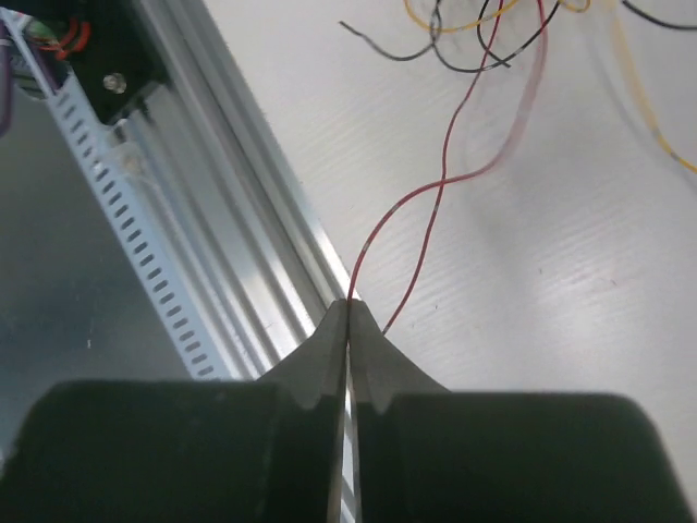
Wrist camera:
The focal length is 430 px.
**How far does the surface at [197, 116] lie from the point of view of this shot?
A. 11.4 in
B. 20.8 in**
A

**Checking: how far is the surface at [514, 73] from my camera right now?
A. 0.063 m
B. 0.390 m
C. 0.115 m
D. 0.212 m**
D

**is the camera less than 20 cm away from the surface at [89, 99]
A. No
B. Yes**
A

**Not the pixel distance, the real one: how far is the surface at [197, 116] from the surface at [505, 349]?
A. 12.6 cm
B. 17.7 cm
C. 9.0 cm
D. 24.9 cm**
D

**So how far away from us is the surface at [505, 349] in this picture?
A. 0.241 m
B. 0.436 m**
A

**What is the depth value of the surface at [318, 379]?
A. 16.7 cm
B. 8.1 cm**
B

